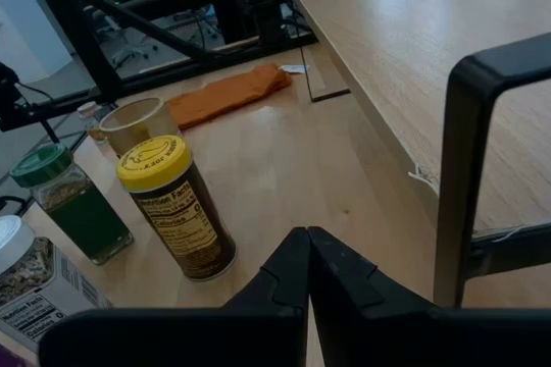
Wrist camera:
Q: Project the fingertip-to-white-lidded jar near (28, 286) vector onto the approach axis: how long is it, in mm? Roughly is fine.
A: 62 mm.
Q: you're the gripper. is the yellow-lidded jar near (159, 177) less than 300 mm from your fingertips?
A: Yes.
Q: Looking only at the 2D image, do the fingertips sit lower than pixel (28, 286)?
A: No.
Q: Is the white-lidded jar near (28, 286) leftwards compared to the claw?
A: Yes.
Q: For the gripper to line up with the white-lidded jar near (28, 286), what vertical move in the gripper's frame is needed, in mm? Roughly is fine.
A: Down by 67 mm.
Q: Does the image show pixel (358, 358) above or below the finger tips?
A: Below.
